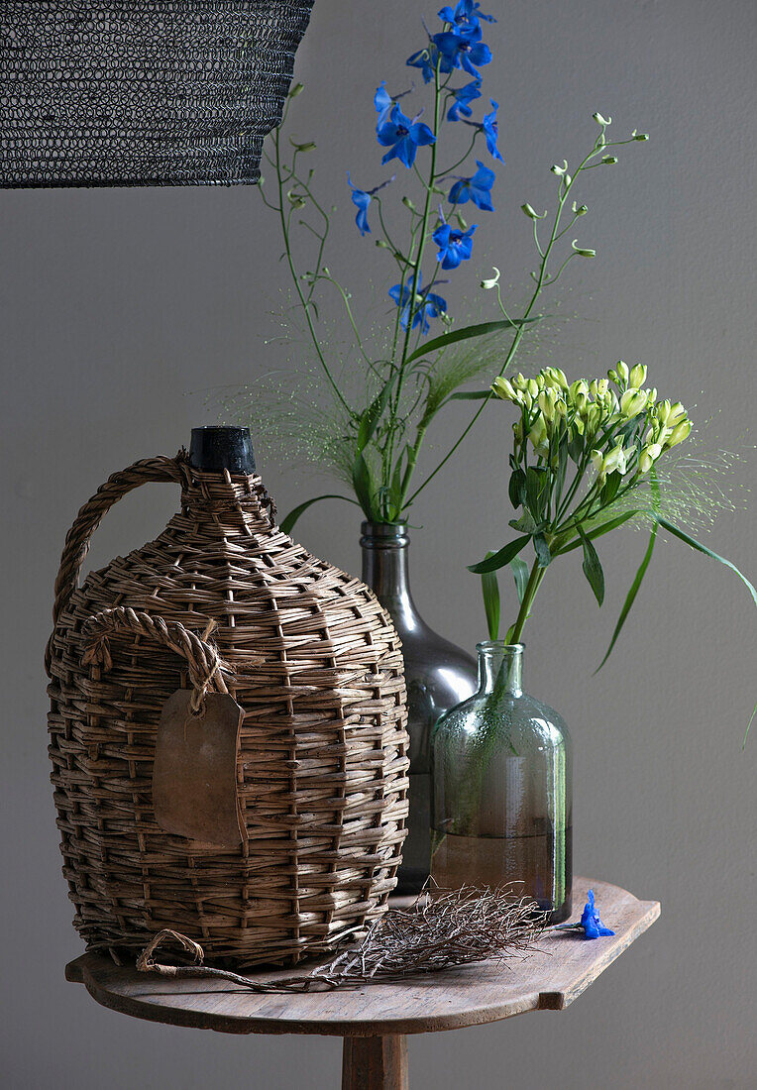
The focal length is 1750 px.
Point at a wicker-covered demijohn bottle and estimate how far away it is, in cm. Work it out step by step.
Location: (270, 755)
Edge pixels: (195, 433), (252, 965)
Size in pixels = √((252 - 195)² + (965 - 433)²) = 535 px
Actual size ≈ 38.4 cm
Depth = focal length · actual size / size in pixels = 1750 · 38.4 / 535 = 125.6 cm
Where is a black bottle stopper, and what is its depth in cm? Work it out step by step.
Location: (222, 450)
Edge pixels: (189, 446), (254, 455)
Size in pixels = √((254 - 189)² + (455 - 446)²) = 66 px
Actual size ≈ 4.9 cm
Depth = focal length · actual size / size in pixels = 1750 · 4.9 / 66 = 129.9 cm
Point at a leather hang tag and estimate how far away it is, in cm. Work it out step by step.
Location: (198, 770)
Edge pixels: (190, 690), (203, 843)
Size in pixels = √((203 - 190)² + (843 - 690)²) = 154 px
Actual size ≈ 10.7 cm
Depth = focal length · actual size / size in pixels = 1750 · 10.7 / 154 = 121.6 cm
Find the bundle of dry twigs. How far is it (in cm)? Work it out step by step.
Location: (395, 941)
Edge pixels: (141, 971), (546, 919)
Size in pixels = √((546 - 141)² + (971 - 919)²) = 408 px
Actual size ≈ 30.2 cm
Depth = focal length · actual size / size in pixels = 1750 · 30.2 / 408 = 129.5 cm
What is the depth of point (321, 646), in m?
1.262
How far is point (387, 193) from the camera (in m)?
1.795
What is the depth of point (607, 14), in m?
1.779
